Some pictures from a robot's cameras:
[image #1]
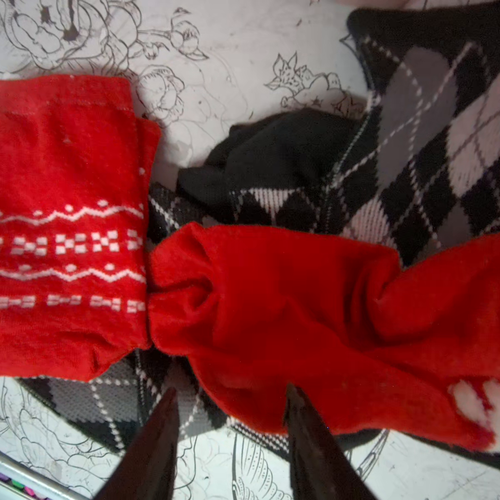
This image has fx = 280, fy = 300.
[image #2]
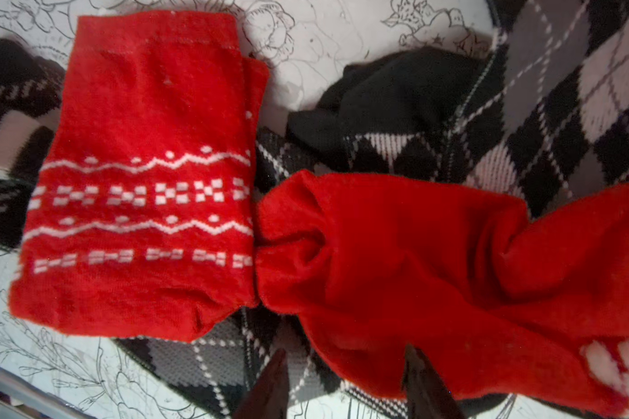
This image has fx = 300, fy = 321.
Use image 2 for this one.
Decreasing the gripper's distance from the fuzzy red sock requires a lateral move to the left.
